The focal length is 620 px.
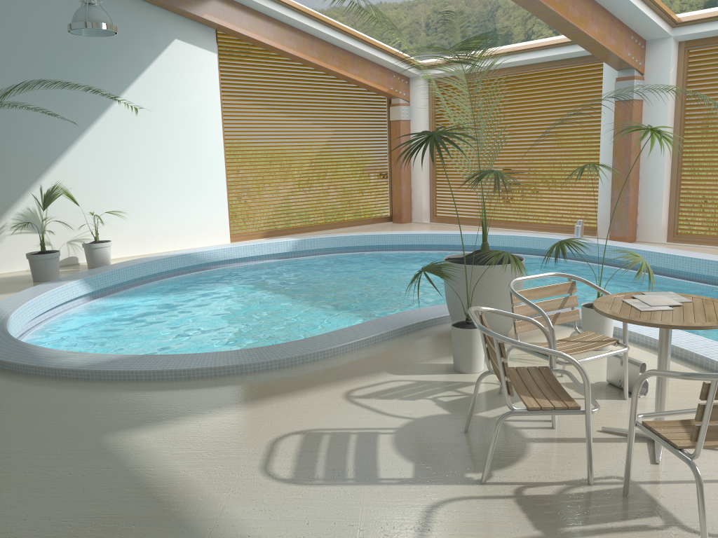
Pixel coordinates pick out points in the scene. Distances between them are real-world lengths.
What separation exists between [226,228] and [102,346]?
5142 mm

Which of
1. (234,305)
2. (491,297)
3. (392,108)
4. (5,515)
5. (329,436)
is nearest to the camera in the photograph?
(5,515)

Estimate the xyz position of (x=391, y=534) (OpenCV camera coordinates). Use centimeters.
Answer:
(13, 108, 253)

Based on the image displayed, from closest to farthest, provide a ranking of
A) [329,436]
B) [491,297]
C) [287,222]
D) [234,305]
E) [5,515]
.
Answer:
[5,515] → [329,436] → [491,297] → [234,305] → [287,222]

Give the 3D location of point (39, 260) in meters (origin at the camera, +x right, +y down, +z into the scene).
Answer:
(-4.17, -0.11, 8.12)

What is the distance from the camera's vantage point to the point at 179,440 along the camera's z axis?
11.3 ft

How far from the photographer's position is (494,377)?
4.22 m

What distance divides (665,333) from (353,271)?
666cm

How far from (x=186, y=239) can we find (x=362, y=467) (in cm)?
820

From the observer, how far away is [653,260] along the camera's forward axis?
8.57 metres

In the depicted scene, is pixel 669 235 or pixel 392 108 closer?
pixel 669 235

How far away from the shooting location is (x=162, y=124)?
33.0 ft

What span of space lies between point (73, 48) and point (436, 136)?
7386 mm

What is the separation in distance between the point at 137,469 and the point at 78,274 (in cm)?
577

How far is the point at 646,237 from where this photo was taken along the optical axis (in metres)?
9.77

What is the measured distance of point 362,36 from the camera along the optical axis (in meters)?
11.5

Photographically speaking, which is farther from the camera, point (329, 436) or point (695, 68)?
point (695, 68)

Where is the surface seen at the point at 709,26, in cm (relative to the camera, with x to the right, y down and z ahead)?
(490, -339, 868)

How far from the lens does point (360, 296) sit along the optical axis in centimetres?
789

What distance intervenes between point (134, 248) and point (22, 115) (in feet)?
8.17

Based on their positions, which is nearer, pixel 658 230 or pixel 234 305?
pixel 234 305

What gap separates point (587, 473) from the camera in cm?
285

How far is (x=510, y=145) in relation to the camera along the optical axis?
11985 millimetres
